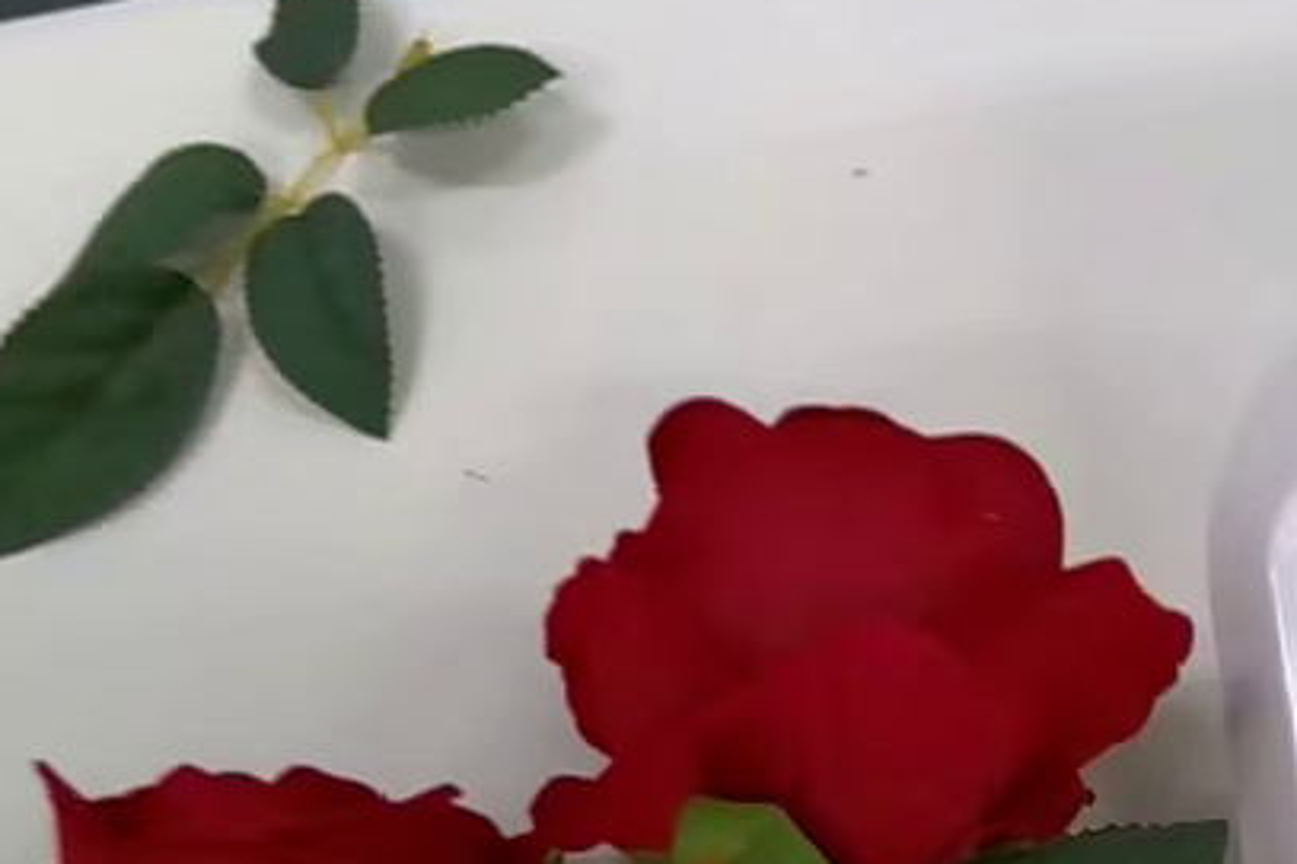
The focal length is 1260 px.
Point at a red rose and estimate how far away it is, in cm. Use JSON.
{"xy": [906, 658], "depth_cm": 14.7}
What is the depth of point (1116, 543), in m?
0.215
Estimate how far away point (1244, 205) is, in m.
0.233
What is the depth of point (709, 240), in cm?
25.3
